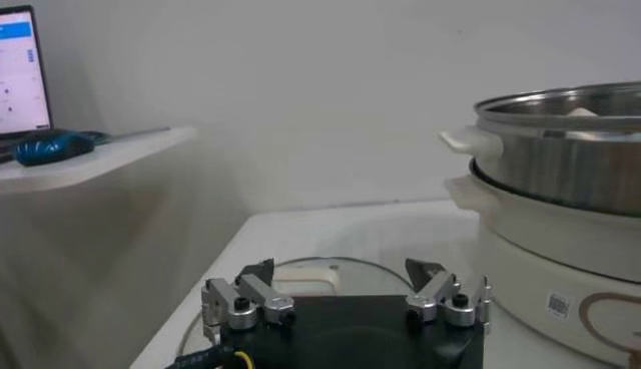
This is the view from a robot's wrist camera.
How far off is the spot at x=584, y=347 from whoever took this picture in centimetres?
28.5cm
Which one's nearer, the spot at x=599, y=30 or the spot at x=559, y=197?
the spot at x=559, y=197
How far from the camera would you say the spot at x=112, y=217 is in centimetres?
77.5cm
How far are the spot at x=131, y=125 and the spot at x=112, y=217 from each other in centimetres?
23.1cm
Which has the larger depth value, the spot at x=131, y=125 or the spot at x=250, y=248?
the spot at x=131, y=125
How far is the spot at x=250, y=248 to the spot at x=584, y=347 in centimetres?
46.2cm
how far away is the spot at x=192, y=128 from the camera in this shot
[centimetres]
63.0cm
